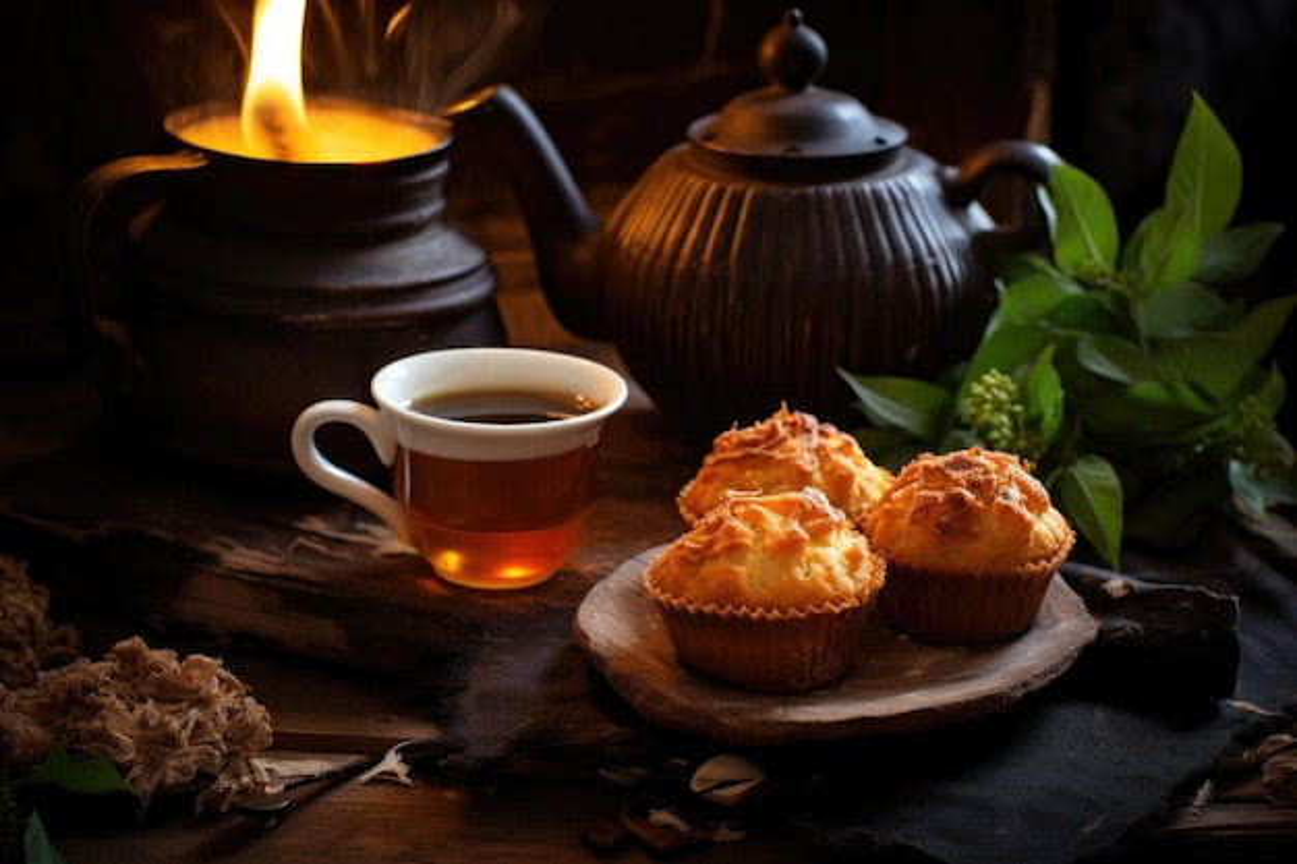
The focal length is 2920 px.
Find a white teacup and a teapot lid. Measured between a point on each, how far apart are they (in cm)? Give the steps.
White teacup: pixel (475, 456), depth ≈ 101.2 cm
Teapot lid: pixel (796, 110), depth ≈ 113.4 cm
Offset in the image plane ≈ 17.8 cm
Depth offset = 113.4 − 101.2 = 12.2 cm
Straight-line distance = √(offset in the image plane² + depth offset²) = √(17.8² + 12.2²) = 21.6 cm
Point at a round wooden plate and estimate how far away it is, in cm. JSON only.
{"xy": [838, 709], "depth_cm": 93.1}
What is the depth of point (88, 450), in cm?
115.2
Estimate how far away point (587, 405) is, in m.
1.05
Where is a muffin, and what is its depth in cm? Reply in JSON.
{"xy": [767, 591], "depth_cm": 94.1}
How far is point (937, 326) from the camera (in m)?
1.15
